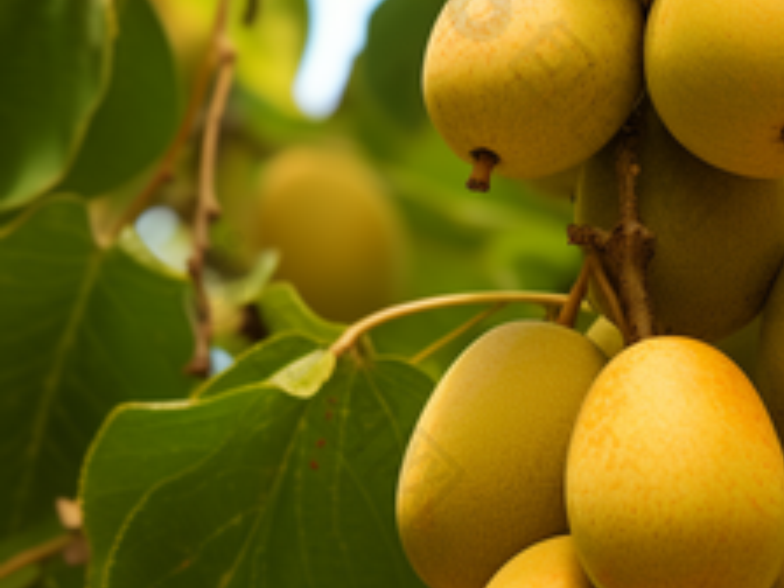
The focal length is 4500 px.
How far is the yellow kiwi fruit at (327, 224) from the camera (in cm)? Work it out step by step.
Opposite edges: (332, 145), (332, 321)
Physical span ≈ 5.5 cm
Apparent span = 321 − 145 = 176 px
Depth = focal length × physical span / apparent span = 4500 × 5.5 / 176 = 140.6 cm
